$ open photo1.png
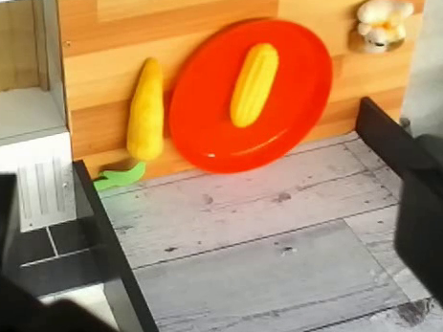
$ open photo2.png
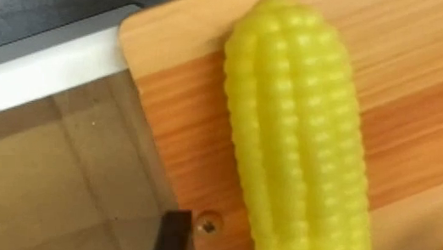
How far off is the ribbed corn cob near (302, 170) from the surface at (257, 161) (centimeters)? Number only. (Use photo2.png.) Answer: 1.4
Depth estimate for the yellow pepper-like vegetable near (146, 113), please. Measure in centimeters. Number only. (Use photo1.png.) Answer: 74.4
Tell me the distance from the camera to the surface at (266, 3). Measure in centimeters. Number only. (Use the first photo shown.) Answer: 74.8
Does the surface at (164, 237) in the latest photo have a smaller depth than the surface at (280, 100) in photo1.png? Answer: Yes.
